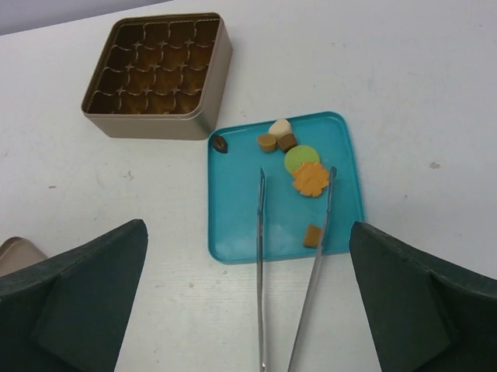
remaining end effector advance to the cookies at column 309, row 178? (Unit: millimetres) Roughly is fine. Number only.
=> 182
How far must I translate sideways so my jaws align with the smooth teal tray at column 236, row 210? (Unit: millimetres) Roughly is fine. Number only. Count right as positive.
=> -18
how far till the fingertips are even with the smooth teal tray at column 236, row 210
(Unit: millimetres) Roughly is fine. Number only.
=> 167
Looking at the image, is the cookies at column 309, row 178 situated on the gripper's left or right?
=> right
